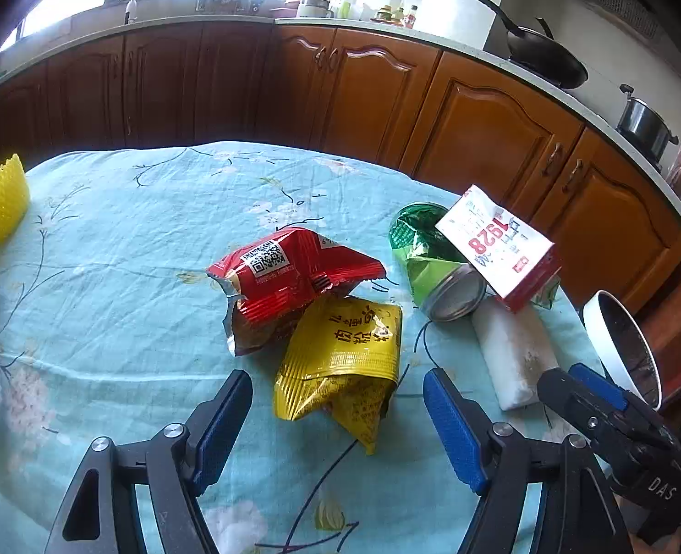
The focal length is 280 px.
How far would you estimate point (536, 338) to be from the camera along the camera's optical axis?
16.0cm

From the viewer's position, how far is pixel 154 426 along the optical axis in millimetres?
99

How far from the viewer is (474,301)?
0.187 m

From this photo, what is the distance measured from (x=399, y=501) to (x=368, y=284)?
0.139 metres

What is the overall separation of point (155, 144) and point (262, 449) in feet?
4.489

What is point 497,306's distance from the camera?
17.4 cm

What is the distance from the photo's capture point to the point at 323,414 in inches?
5.02

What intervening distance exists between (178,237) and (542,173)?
79.8cm

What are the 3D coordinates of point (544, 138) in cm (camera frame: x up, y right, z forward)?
(37.1, 52.3, 52.7)

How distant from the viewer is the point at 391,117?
82.2 centimetres

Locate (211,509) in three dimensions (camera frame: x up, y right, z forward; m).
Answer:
(-0.098, -0.056, 0.081)

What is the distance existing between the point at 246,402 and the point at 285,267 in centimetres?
5.6

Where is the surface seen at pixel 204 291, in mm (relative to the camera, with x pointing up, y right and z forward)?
(-8, -83, 160)

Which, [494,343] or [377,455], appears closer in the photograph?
[377,455]

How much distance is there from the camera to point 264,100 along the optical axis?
1179 millimetres

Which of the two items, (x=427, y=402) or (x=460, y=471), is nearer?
(x=460, y=471)

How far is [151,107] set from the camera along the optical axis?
2.793ft

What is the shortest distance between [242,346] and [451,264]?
0.126 metres

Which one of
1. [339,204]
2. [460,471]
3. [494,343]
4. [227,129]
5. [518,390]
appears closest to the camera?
[460,471]

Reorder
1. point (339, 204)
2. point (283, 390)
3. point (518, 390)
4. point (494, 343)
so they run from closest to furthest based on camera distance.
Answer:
point (283, 390) < point (518, 390) < point (494, 343) < point (339, 204)

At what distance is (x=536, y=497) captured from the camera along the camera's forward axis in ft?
0.337

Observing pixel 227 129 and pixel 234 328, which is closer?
pixel 234 328

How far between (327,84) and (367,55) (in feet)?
0.705
